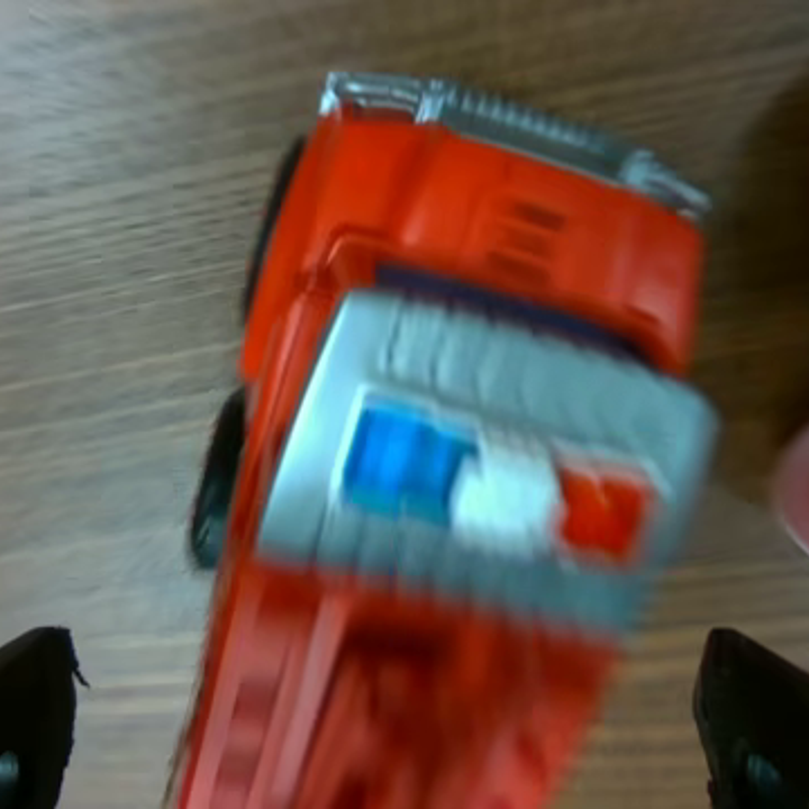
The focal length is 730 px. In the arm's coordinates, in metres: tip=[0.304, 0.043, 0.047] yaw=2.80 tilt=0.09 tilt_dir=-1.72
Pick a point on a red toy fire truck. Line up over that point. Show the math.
Red toy fire truck: at (461, 446)
Where the gripper would land: (383, 664)
Error right in the image ≈ 0.007 m
Error up in the image ≈ 0.040 m
Image right, in the arm's axes = (cos(yaw), sin(yaw)) = (cos(2.80), sin(2.80)) = (-0.942, 0.335)
Image up, in the arm's axes = (-sin(yaw), cos(yaw)) = (-0.335, -0.942)
Move = error right × image right + error up × image up = 0.007 × (-0.942, 0.335) + 0.040 × (-0.335, -0.942) = (-0.020, -0.035) m
New position = tip + move = (0.304, 0.043) + (-0.020, -0.035) = (0.284, 0.008) m
Distance to move = √((-0.020)² + (-0.035)²) = 0.040 m
Lined up already (within 0.02 m)? 0.040 ≥ 0.02, so no
